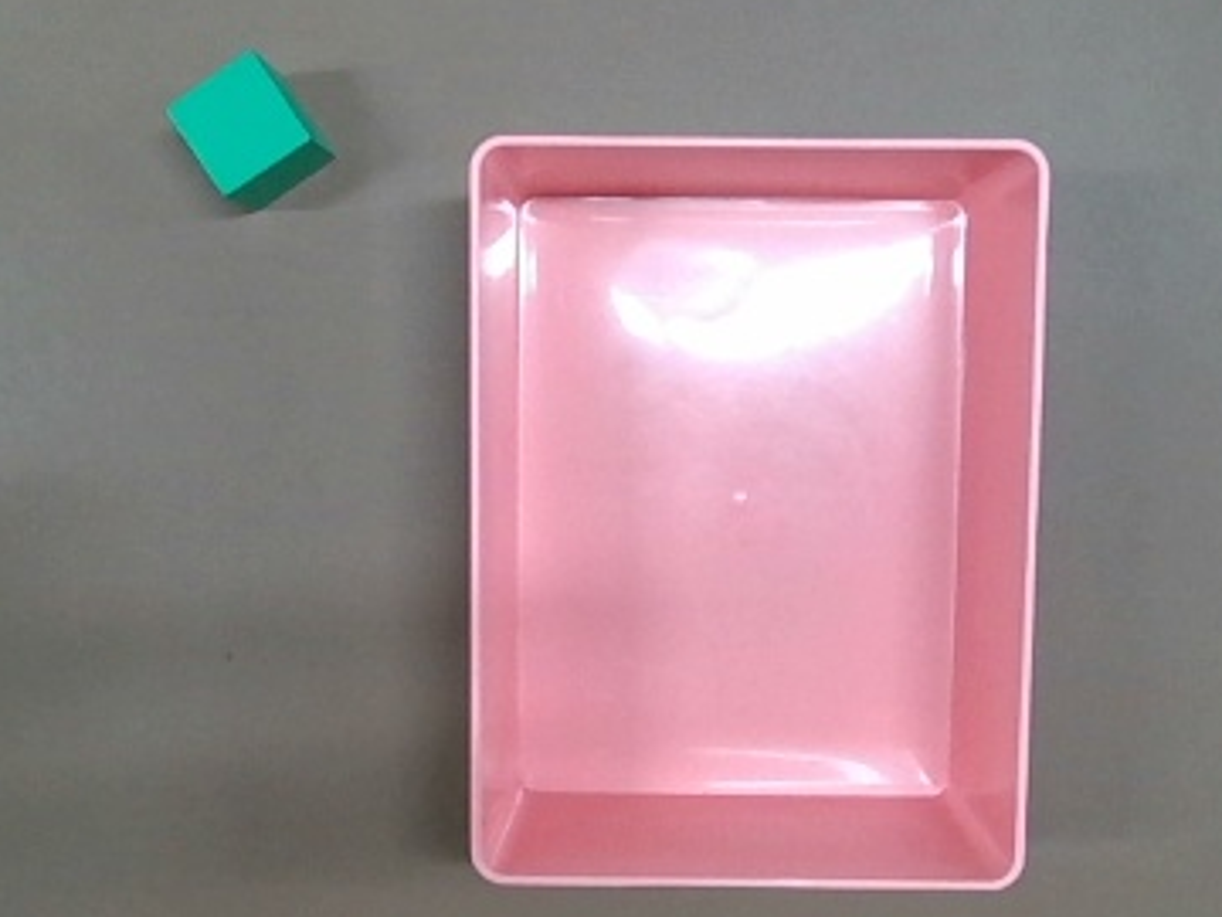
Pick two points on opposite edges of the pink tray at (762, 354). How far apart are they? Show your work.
Actual size ≈ 32.4 cm
Edges: (751, 881), (760, 140)
Size in pixels = sqrt((760 - 751)^2 + (881 - 140)^2) = 741 px
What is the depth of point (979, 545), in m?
0.626
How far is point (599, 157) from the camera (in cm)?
57.0
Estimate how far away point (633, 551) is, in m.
0.656
